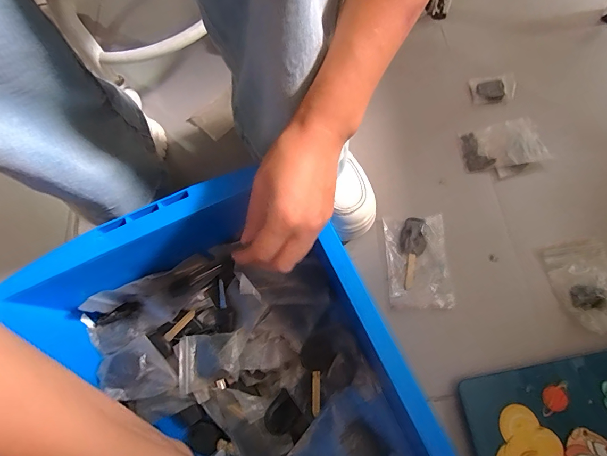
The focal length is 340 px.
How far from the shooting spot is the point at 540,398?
34.8cm

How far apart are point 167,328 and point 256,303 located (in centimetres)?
11.6

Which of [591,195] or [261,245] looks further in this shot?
[591,195]

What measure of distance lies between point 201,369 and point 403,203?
0.318 m

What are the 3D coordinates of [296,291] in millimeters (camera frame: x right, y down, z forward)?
(-7, 68, 369)

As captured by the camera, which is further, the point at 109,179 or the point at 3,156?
the point at 109,179

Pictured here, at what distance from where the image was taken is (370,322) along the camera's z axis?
0.276 m

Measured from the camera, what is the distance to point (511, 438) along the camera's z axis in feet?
1.111

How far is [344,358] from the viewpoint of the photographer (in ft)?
1.225

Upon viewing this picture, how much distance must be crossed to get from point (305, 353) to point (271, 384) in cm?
4.9

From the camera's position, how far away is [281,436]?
13.84 inches

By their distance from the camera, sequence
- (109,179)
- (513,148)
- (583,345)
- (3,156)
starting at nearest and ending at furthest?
1. (3,156)
2. (109,179)
3. (583,345)
4. (513,148)

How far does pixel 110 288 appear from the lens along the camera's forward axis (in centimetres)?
36.6

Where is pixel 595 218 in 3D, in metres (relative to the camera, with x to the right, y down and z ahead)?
(0.422, -0.014, 0.463)

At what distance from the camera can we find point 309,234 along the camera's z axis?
26.4 cm

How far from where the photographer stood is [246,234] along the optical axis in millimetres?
286

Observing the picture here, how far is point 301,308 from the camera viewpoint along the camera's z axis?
1.193 ft

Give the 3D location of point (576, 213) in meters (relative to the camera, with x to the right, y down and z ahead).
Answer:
(0.395, -0.021, 0.465)

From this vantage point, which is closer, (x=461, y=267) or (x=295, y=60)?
(x=295, y=60)

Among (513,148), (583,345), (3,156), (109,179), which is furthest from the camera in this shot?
(513,148)

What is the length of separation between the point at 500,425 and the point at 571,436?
0.068m

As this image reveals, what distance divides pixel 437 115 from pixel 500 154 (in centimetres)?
11.2

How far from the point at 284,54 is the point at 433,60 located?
0.413 meters
